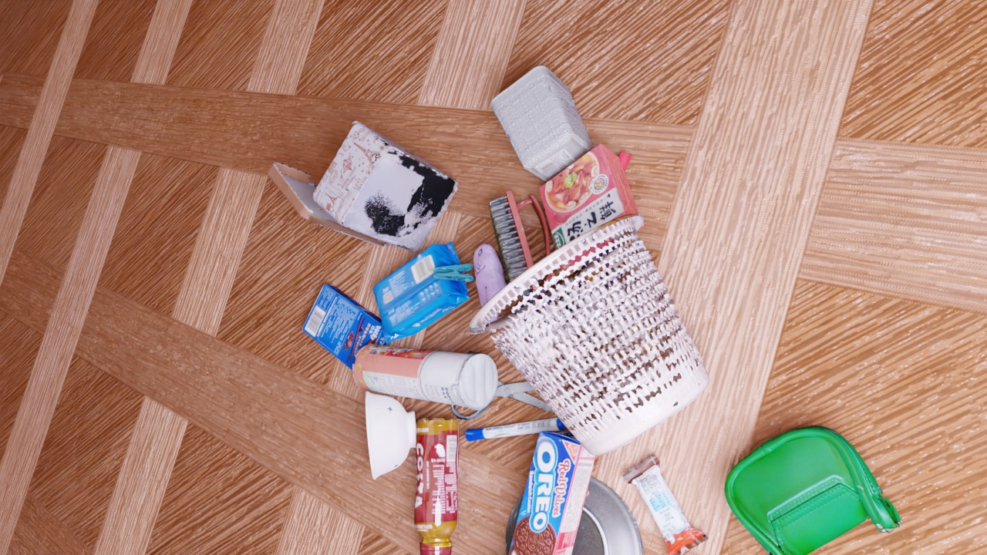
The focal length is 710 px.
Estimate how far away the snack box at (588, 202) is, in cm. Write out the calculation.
Opposite edges: (541, 198), (630, 158)
Real size across the view ≈ 12.2 cm
Size in pixels = √((630 - 541)² + (198 - 158)²) = 98 px
Depth = focal length · real size / size in pixels = 710 · 12.2 / 98 = 88.4 cm
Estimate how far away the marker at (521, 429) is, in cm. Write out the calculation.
Opposite edges: (464, 435), (563, 423)
Real size across the view ≈ 12.6 cm
Size in pixels = √((563 - 464)² + (435 - 423)²) = 100 px
Depth = focal length · real size / size in pixels = 710 · 12.6 / 100 = 89.5 cm
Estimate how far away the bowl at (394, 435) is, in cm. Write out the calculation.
Opposite edges: (373, 393), (376, 479)
Real size across the view ≈ 11.7 cm
Size in pixels = √((376 - 373)² + (479 - 393)²) = 86 px
Depth = focal length · real size / size in pixels = 710 · 11.7 / 86 = 96.6 cm
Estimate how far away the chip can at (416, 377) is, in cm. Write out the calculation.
Opposite edges: (352, 370), (498, 383)
Real size across the view ≈ 19.7 cm
Size in pixels = √((498 - 352)² + (383 - 370)²) = 147 px
Depth = focal length · real size / size in pixels = 710 · 19.7 / 147 = 95.1 cm
